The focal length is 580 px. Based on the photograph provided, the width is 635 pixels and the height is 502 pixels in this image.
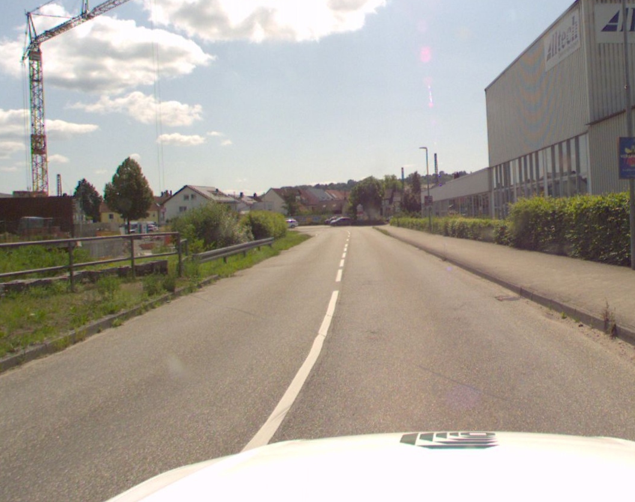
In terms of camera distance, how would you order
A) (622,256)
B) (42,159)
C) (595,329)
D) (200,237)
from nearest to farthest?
(595,329) < (622,256) < (200,237) < (42,159)

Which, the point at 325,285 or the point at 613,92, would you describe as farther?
the point at 613,92

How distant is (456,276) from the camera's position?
47.1ft

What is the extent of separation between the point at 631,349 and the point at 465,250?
16.1 metres

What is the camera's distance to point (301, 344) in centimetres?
737

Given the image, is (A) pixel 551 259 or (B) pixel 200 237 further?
(B) pixel 200 237

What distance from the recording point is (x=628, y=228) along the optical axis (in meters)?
11.8

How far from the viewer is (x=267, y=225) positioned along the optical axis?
3865 centimetres

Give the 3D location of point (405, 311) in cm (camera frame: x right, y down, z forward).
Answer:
(146, 95, 930)

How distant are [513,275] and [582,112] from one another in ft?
37.6

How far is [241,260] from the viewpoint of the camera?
2516cm

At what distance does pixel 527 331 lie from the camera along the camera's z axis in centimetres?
720

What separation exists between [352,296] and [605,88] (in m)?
14.5

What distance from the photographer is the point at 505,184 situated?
32.5m

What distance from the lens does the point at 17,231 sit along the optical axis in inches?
2384

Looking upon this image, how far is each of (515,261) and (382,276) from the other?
12.3ft

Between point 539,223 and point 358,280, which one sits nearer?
point 358,280

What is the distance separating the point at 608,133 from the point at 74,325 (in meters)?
16.7

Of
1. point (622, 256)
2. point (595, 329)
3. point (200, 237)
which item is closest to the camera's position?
point (595, 329)

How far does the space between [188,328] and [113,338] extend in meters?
0.99

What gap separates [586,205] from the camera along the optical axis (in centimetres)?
1407

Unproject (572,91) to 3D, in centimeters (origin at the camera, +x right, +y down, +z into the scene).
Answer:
(1014, -623, 2126)

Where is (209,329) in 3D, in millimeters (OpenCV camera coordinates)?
(-1457, 1106, 9148)
